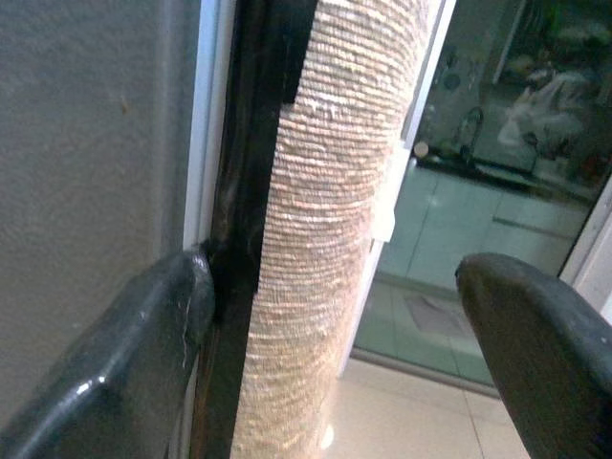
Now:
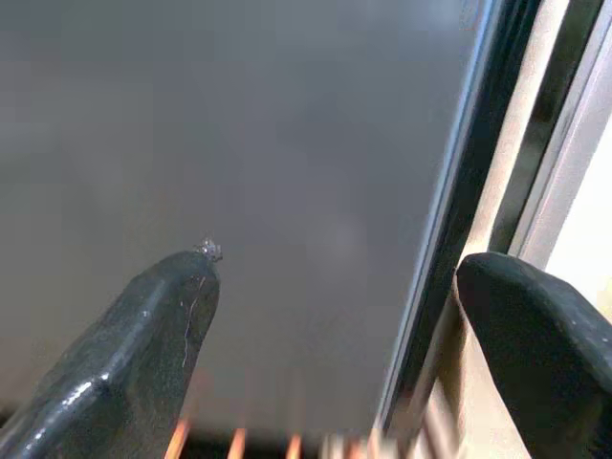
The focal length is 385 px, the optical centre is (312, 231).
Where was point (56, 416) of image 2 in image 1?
on the gripper
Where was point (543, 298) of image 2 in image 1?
on the gripper
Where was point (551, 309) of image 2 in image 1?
on the gripper
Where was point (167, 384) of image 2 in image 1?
on the gripper
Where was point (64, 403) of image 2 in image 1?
on the gripper
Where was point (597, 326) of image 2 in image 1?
on the gripper
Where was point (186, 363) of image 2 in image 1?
on the gripper
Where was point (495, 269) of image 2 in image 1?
on the gripper
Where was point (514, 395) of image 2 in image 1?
on the gripper
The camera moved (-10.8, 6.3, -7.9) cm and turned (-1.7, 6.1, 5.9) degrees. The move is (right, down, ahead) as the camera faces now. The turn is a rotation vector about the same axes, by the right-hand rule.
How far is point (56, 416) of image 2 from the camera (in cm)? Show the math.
In image 1: it moves with the camera, so can't triangulate
Depth ≈ 4.8 cm
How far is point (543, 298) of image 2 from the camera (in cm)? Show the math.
In image 1: it moves with the camera, so can't triangulate
Depth ≈ 7.2 cm
